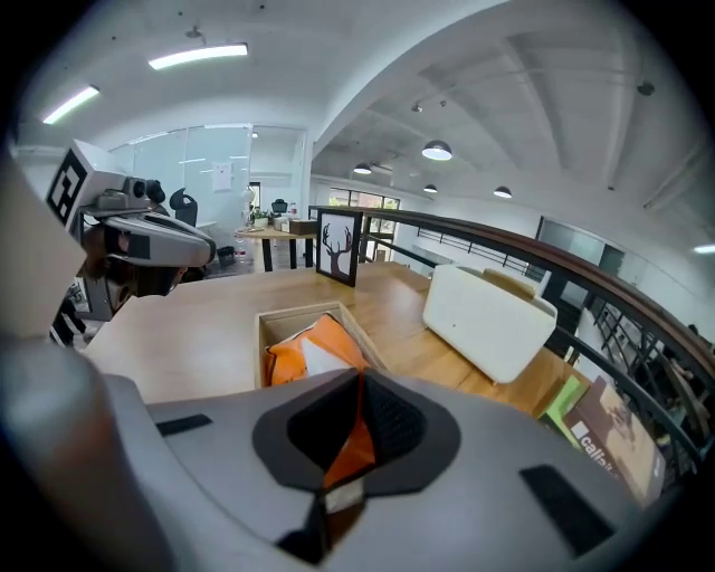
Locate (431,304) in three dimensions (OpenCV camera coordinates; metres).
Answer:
(0.141, 0.035, 0.311)

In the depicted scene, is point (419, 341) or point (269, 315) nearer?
point (269, 315)

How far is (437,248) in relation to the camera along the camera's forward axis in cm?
692.1

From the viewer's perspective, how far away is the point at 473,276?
0.825ft

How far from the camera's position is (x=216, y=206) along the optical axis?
2438 millimetres

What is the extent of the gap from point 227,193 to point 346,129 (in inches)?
151.05

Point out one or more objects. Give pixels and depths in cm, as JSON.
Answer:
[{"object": "wooden holder", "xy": [299, 312], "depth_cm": 21.5}]

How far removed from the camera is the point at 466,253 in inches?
235.20

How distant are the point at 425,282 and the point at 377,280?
0.183m

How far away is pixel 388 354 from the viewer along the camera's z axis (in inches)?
10.56

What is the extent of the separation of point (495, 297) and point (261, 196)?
6.600 metres

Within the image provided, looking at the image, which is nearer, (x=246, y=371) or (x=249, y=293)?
(x=246, y=371)

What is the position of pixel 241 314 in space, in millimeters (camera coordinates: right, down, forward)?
(-244, 59, 308)

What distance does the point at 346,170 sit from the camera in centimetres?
551.1

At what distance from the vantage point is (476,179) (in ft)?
15.442

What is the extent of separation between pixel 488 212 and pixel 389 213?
6.098m

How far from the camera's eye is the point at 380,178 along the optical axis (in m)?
5.835

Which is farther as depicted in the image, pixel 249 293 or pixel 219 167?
pixel 219 167
